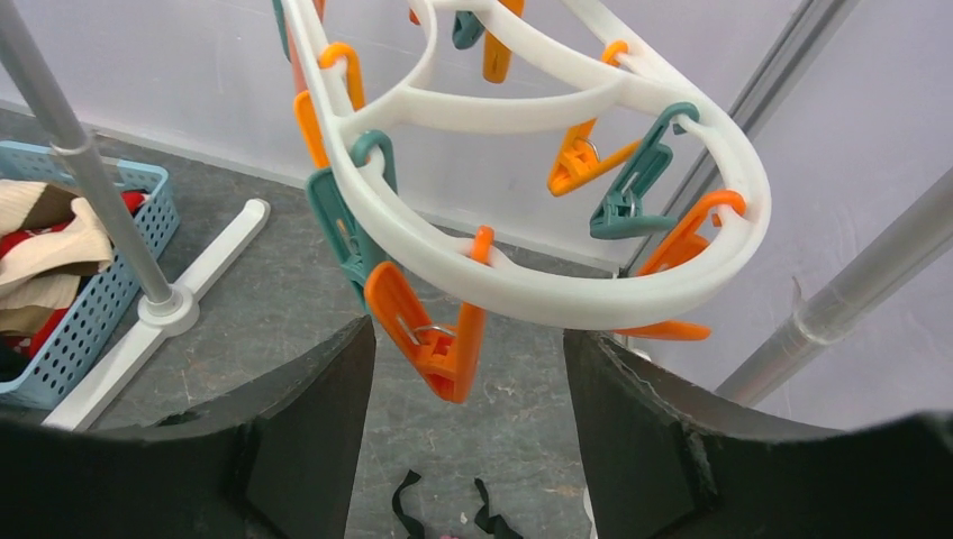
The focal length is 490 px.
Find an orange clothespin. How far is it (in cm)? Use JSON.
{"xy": [438, 347], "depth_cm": 14.2}
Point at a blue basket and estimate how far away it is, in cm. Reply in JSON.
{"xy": [64, 359], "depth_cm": 47.2}
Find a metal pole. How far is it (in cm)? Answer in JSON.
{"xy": [915, 240], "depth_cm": 19.1}
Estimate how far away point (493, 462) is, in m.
0.527
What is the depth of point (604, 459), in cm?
10.3
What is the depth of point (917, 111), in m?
0.313
